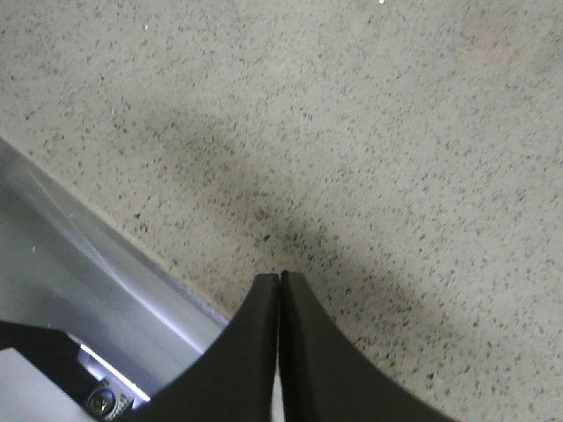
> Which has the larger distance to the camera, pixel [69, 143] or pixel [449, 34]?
pixel [449, 34]
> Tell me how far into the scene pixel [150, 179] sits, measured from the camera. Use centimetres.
approx. 23.5 cm
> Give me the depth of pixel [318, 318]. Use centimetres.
approx. 8.8 cm
